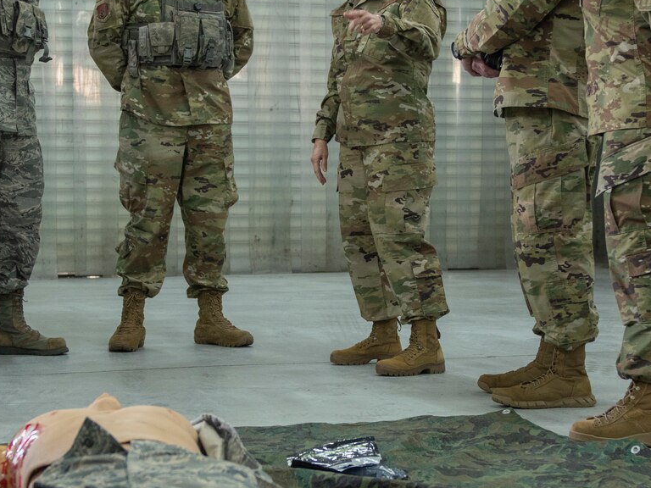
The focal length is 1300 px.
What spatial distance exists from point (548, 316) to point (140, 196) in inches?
74.8

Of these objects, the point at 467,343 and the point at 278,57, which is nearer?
the point at 467,343

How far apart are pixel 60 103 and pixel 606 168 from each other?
591 centimetres

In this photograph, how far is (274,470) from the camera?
9.90 feet

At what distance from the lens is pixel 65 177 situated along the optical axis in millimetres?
8886

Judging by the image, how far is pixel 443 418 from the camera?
381cm

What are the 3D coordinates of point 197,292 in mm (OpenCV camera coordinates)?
(-547, 209, 5536)

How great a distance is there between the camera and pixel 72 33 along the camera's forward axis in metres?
8.91

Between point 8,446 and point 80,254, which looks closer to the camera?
point 8,446

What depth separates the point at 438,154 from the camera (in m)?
9.68

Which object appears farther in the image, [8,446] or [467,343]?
[467,343]

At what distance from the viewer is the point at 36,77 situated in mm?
8810

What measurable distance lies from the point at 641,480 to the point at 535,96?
1487 millimetres

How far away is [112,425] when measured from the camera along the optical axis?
7.19 feet

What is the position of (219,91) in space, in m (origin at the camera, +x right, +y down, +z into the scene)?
(-0.45, -0.64, 5.43)

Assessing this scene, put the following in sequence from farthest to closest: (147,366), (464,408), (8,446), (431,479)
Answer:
(147,366) > (464,408) > (431,479) > (8,446)

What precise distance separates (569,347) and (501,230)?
5.76 metres

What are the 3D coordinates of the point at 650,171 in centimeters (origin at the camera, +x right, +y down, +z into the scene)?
(85, -19, 354)

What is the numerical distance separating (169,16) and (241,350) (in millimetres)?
1408

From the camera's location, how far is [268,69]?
9.41 metres

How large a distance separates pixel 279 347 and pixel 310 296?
2.29m

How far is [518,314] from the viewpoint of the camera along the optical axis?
6947 mm

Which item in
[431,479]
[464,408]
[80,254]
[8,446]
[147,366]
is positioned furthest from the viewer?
[80,254]
